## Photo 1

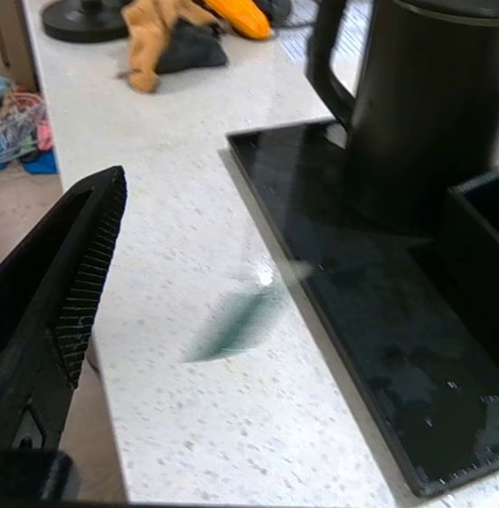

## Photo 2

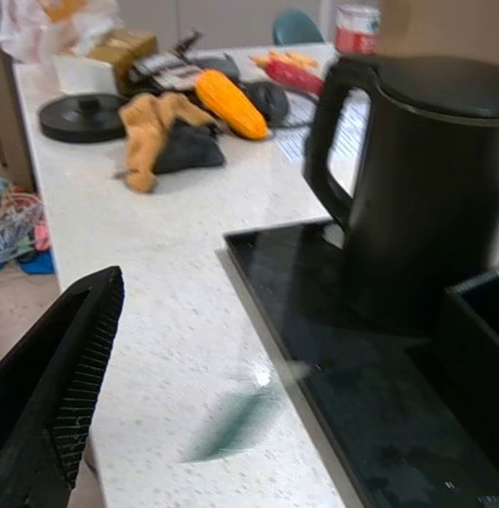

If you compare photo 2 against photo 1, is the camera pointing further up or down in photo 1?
down
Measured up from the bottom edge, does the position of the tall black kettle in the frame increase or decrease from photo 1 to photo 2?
decrease
